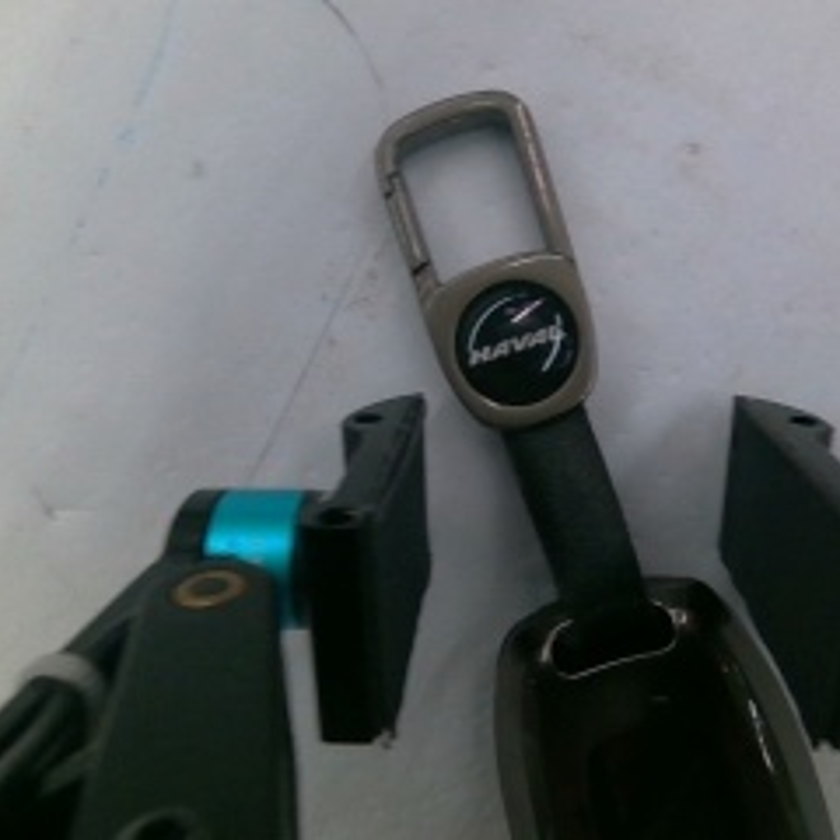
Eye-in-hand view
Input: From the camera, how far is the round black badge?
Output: The round black badge sits about 3.8in away.
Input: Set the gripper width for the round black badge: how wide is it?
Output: It's about 0.6in across.
